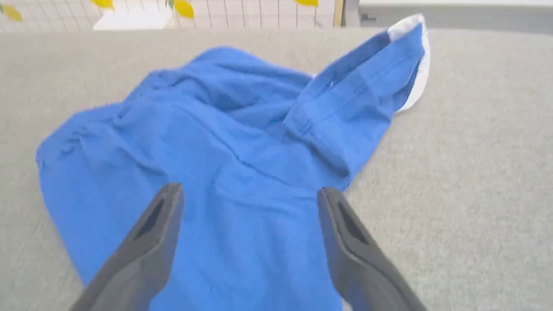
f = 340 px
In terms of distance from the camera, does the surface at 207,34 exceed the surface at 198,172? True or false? True.
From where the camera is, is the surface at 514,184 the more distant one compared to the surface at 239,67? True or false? False.
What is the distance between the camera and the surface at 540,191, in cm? 27.5 centimetres from the camera.
